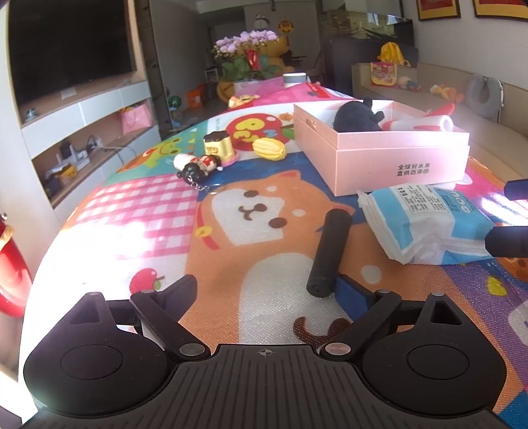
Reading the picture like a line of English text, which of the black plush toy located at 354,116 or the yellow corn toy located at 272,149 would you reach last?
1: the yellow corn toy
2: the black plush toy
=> 2
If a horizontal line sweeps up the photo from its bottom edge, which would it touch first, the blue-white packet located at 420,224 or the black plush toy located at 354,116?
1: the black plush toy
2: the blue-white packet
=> 2
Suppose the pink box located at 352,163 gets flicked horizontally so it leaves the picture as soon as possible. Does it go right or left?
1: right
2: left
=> 1
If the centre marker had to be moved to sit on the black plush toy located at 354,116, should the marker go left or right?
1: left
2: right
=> 2
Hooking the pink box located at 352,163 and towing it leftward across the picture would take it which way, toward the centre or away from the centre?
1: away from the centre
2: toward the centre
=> 2
